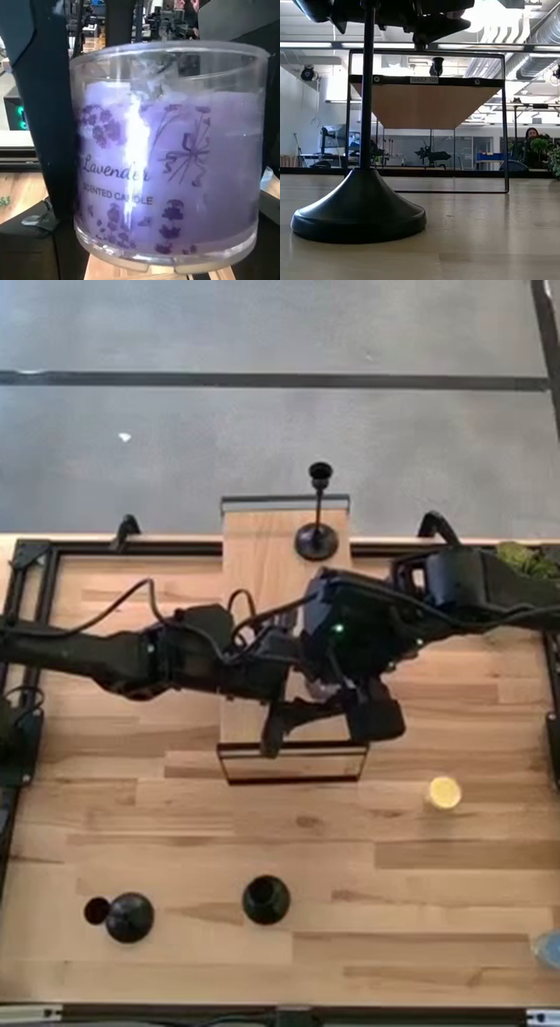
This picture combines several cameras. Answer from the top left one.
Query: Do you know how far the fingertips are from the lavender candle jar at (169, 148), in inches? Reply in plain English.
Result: approx 2.5 inches
